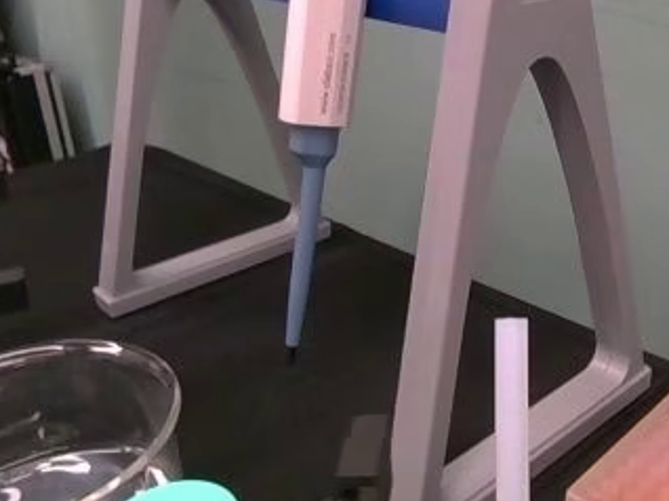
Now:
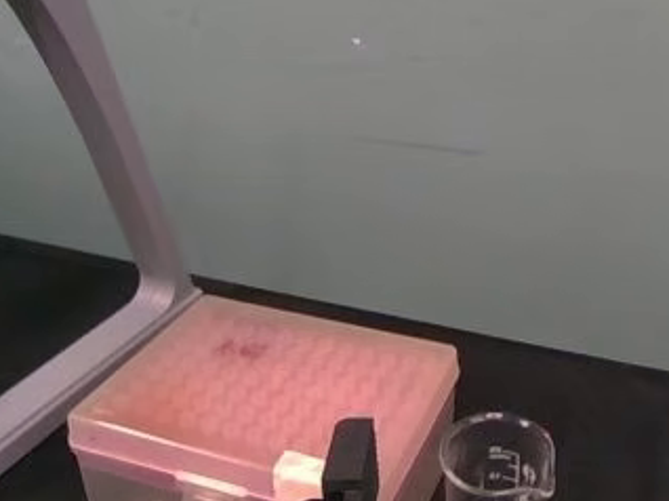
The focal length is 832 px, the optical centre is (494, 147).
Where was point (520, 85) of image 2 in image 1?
out of view
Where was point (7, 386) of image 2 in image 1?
[478, 428]
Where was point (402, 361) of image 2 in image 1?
out of view
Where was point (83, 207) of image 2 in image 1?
[499, 244]
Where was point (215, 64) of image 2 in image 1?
[642, 127]
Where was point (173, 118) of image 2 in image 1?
hidden
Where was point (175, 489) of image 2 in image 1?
out of view
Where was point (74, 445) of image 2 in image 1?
out of view
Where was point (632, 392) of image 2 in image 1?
out of view
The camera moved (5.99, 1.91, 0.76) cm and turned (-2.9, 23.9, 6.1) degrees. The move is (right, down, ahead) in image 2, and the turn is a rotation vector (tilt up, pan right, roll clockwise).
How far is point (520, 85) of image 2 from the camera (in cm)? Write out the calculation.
Same point in image 1: out of view, so can't triangulate
Depth by eye ≈ 66.4 cm
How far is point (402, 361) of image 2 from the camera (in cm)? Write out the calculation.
Same point in image 1: out of view, so can't triangulate
Depth by eye ≈ 31.4 cm
